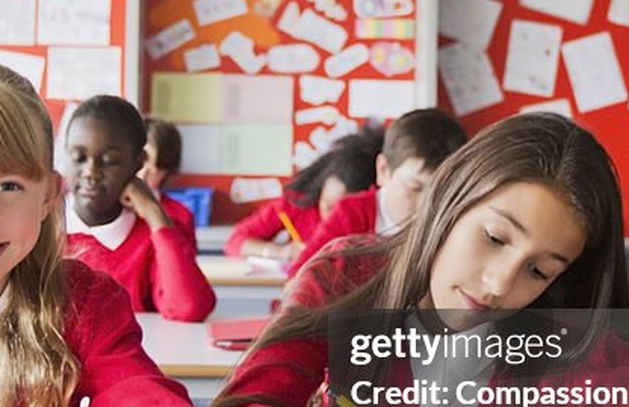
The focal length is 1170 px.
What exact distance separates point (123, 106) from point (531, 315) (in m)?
1.47

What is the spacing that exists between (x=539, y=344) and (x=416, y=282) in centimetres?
17

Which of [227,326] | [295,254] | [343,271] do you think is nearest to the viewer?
[343,271]

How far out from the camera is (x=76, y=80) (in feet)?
16.7

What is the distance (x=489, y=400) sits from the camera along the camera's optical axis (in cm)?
145

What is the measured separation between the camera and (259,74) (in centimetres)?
525

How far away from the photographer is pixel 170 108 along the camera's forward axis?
205 inches

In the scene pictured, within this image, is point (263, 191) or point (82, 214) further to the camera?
point (263, 191)

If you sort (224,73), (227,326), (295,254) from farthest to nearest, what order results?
(224,73)
(295,254)
(227,326)

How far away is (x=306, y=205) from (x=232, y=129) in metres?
1.23

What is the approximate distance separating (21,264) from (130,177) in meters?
1.43

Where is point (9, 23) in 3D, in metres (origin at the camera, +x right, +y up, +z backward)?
(-1.35, 0.80, -5.10)

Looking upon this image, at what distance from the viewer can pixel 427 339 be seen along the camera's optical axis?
1391mm

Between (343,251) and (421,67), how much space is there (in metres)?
3.76

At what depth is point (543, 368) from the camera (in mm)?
1409

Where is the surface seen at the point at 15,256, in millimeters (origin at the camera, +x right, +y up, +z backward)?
(-310, -55, -1197)

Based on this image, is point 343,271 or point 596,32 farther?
point 596,32

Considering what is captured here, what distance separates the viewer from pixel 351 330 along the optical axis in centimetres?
133

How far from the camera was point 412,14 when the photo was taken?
528 centimetres

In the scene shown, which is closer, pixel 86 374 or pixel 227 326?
pixel 86 374

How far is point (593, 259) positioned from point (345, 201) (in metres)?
1.90

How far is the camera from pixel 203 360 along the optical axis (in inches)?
74.6

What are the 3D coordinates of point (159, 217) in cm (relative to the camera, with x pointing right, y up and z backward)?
(-35, -3, -260)
